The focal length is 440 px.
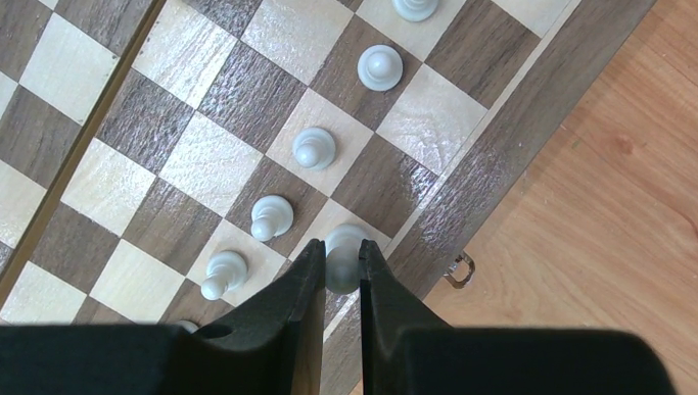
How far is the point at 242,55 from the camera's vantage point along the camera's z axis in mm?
159

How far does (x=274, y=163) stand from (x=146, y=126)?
0.163ft

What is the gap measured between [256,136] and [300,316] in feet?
0.321

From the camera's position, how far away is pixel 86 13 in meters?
0.158

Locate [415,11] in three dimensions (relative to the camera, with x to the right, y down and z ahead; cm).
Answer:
(2.3, -6.3, 14.8)

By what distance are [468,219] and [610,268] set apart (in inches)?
3.20

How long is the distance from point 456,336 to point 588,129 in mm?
181

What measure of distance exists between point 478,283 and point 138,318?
14.9 centimetres

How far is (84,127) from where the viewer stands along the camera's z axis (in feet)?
0.551

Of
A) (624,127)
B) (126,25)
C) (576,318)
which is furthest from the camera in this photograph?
(576,318)

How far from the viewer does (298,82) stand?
0.525 feet

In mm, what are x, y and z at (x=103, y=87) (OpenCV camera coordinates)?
(-91, -41, 164)

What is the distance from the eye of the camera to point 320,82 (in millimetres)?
160

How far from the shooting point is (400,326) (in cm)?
7.6

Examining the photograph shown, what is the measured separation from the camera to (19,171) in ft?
0.569

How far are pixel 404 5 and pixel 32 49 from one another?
13.6 cm

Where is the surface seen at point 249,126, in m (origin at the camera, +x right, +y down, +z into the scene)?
(-0.037, -0.027, 0.165)

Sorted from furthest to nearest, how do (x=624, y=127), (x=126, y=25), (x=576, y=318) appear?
(x=576, y=318), (x=624, y=127), (x=126, y=25)

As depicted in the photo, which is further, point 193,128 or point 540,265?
point 540,265

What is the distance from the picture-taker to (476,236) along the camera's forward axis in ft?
0.644

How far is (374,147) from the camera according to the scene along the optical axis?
0.165 metres

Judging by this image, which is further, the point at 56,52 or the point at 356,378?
the point at 356,378

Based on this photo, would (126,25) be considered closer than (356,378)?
Yes
